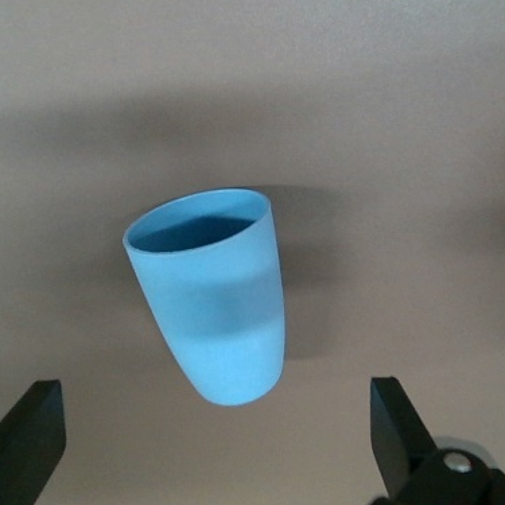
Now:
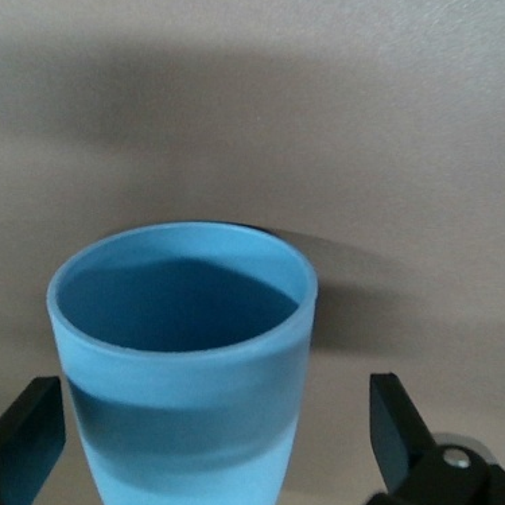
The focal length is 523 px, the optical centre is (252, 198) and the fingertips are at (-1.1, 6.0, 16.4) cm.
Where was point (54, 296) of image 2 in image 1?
[128, 244]
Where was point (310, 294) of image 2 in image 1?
[267, 210]
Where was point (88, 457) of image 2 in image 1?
[166, 338]
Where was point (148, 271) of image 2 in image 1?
[178, 228]
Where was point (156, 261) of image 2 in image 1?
[182, 221]
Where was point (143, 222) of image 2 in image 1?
[168, 199]
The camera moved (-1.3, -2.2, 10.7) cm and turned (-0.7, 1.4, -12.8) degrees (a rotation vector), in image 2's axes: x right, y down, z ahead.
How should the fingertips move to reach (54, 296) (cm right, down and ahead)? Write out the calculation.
Same point in image 1: (128, 244)
Lens distortion: small
Without the rotation = (128, 244) rotated by (0.7, -1.4, 12.8) degrees = (108, 208)
Disparity in y = 208 − 296 = -88 px
Pixels from centre = 208 − 198 = 10 px
Depth = (focal length × move down − pixels from centre × move ahead) ÷ disparity = (523 × (-2.2) − 10 × 10.7) ÷ (-88) = (-1150.6 − 107) ÷ (-88) = -1257.6 ÷ (-88) = 14.3 cm
Right of the camera = (x − centre x) × depth ÷ focal length = (54 − 252) × 14.3 ÷ 523 = -5.4 cm
Down from the camera = (y − centre y) × depth ÷ focal length = (296 − 198) × 14.3 ÷ 523 = 2.7 cm
Offset = (right, down, depth) − fingertips = (-5.4, 2.7, 14.3) − (-1.1, 6.0, 16.4) = (-4.3, -3.3, -2.1) cm
Would closing now pinch that exact spot? no
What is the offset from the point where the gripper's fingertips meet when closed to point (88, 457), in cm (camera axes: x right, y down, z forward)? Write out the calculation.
Same point in image 1: (166, 338)
Lens distortion: small
Without the rotation = (166, 338) rotated by (0.7, -1.4, 12.8) degrees = (125, 308)
Disparity in y = 308 − 457 = -149 px
Pixels from centre = 308 − 198 = 110 px
Depth = (focal length × move down − pixels from centre × move ahead) ÷ disparity = (523 × (-2.2) − 110 × 10.7) ÷ (-149) = (-1150.6 − 1177) ÷ (-149) = -2327.6 ÷ (-149) = 15.6 cm
Right of the camera = (x − centre x) × depth ÷ focal length = (88 − 252) × 15.6 ÷ 523 = -4.9 cm
Down from the camera = (y − centre y) × depth ÷ focal length = (457 − 198) × 15.6 ÷ 523 = 7.7 cm
Offset = (right, down, depth) − fingertips = (-4.9, 7.7, 15.6) − (-1.1, 6.0, 16.4) = (-3.8, 1.7, -0.8) cm
Would closing now pinch that exact spot? maybe
